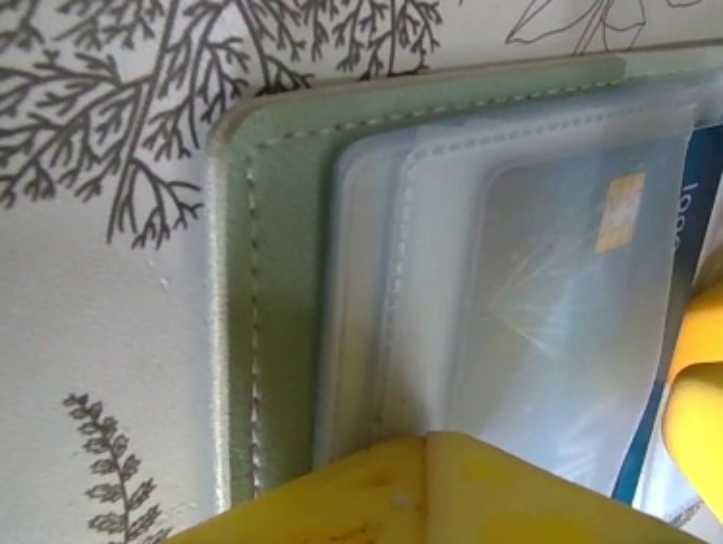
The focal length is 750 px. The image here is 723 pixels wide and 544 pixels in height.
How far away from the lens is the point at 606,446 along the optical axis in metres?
0.129

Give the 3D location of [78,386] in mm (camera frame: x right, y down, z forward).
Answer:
(-26, 10, 72)

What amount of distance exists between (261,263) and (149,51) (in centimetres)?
2.3

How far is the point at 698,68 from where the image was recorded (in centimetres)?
10.6

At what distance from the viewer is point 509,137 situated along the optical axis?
84mm

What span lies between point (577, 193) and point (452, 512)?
0.044 meters

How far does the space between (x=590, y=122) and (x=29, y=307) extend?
6.6 centimetres

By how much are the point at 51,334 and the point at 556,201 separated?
5.9cm

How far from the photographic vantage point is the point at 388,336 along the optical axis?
3.37 inches

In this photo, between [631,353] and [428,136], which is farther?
[631,353]

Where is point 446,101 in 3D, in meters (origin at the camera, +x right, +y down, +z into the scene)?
(0.009, -0.019, 0.080)

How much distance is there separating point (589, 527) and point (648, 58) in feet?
0.208

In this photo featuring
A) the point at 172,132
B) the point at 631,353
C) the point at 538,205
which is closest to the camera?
the point at 172,132

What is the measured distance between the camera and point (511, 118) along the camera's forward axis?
0.274 ft

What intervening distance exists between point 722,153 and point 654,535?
2.72 inches

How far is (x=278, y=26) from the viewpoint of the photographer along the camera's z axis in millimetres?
67

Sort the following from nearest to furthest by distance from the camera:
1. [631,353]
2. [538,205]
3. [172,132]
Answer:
[172,132] → [538,205] → [631,353]

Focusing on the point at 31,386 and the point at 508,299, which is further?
the point at 508,299

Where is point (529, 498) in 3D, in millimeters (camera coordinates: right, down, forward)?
(17, 22, 75)

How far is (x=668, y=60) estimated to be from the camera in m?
0.102

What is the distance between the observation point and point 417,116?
0.255 feet

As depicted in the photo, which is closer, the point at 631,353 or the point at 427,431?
the point at 427,431

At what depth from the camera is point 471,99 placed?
8.2 cm
